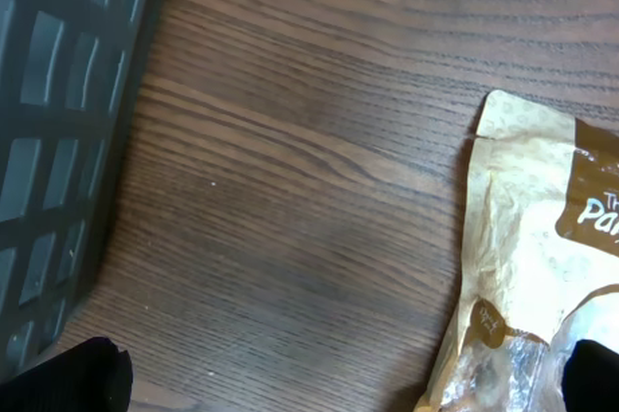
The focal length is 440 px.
**Find the left/right offset of the tan PanTree snack bag at (612, 242) relative to the tips of the gripper. Answer in cm. Leave out the unit. Positive means right.**
12.7

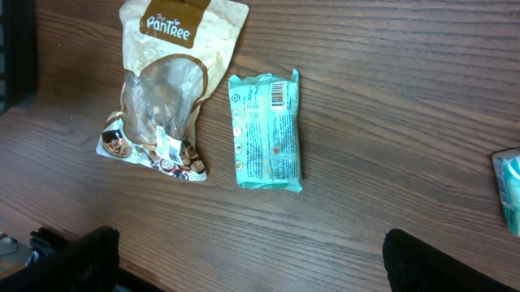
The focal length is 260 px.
**Find the left/right offset of the barcode at (279, 86) relative to the tips of the gripper. Answer in cm. Leave out the unit. Use signs: + is right.**
2.1

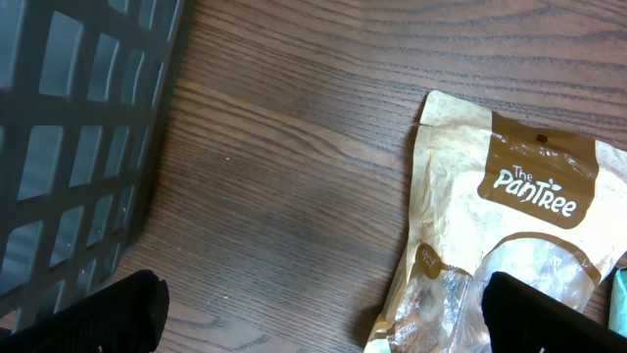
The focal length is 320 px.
**Find the left/right offset of the tan PanTree snack bag at (519, 200) relative to the tips of the gripper. Answer in cm. Leave out the unit. Positive means right.**
12.7

